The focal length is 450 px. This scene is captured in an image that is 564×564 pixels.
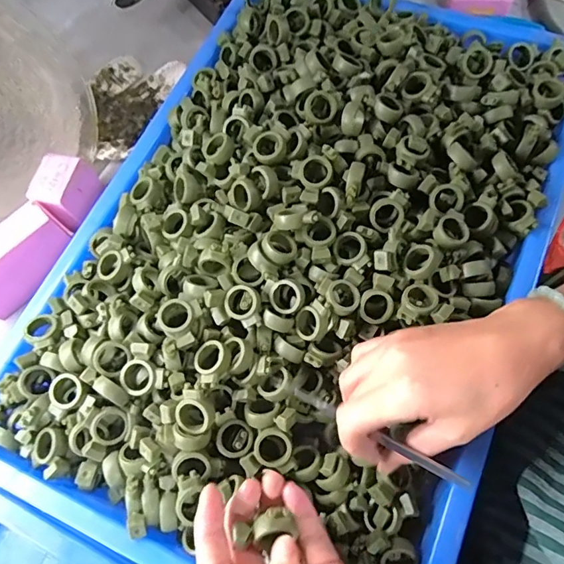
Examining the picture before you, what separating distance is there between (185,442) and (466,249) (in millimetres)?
257

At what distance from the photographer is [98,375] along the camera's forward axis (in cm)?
33.3

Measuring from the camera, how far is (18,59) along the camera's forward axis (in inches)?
18.68

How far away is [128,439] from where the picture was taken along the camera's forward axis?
32.8cm

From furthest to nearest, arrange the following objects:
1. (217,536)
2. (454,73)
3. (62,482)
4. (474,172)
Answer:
1. (454,73)
2. (474,172)
3. (62,482)
4. (217,536)

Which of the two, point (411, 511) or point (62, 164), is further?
point (62, 164)

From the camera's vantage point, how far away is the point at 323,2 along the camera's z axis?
0.473 meters

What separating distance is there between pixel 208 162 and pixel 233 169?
30 mm

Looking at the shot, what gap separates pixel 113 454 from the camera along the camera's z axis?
0.330 m

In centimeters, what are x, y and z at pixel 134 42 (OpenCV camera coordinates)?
(-19.3, -31.4, 62.6)

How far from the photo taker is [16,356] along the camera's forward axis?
357mm

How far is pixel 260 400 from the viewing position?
32.9 cm

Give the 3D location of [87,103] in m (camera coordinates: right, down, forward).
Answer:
(-0.204, -0.188, 0.501)

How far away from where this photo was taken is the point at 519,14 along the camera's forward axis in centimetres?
56.2

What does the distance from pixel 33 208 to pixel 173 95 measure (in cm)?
17.4

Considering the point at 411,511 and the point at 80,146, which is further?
the point at 80,146

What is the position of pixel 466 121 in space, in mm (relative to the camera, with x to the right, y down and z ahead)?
(158, -136, 386)

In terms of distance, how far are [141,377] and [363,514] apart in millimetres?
191

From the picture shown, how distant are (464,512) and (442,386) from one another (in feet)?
0.316

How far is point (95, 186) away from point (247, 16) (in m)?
0.231

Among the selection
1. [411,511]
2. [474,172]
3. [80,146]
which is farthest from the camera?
[80,146]

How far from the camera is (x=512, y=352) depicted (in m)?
0.258

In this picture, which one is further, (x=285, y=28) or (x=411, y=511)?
(x=285, y=28)
